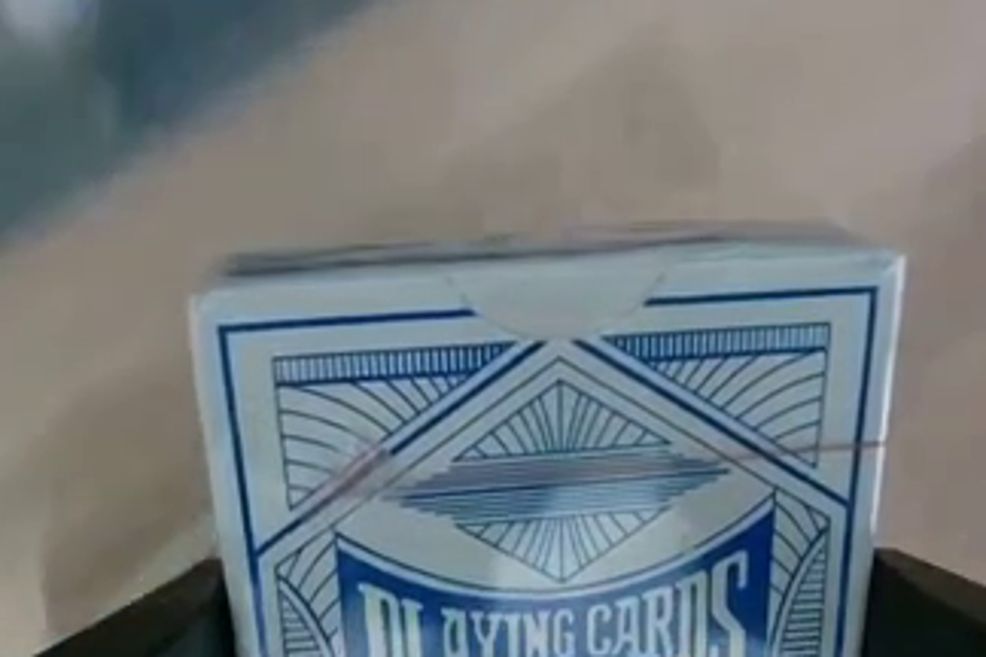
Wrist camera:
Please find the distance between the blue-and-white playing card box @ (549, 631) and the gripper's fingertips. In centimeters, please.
1.4
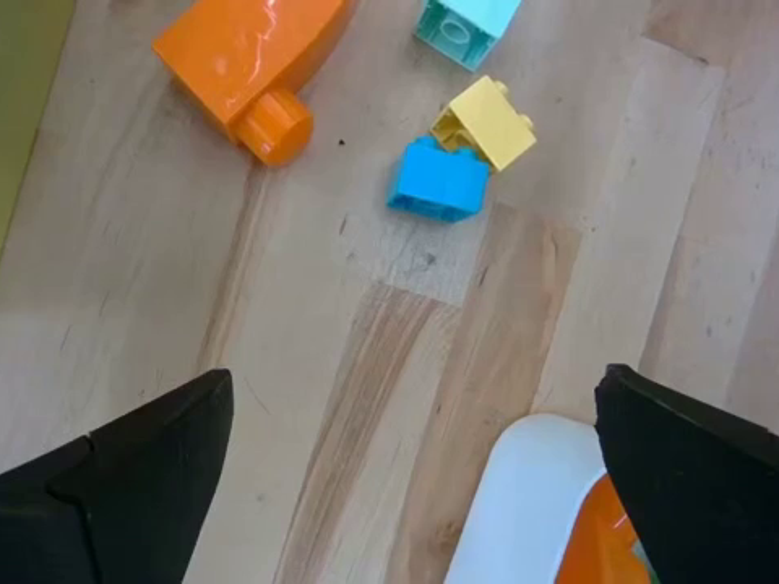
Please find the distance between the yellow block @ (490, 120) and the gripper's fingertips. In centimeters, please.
12.5
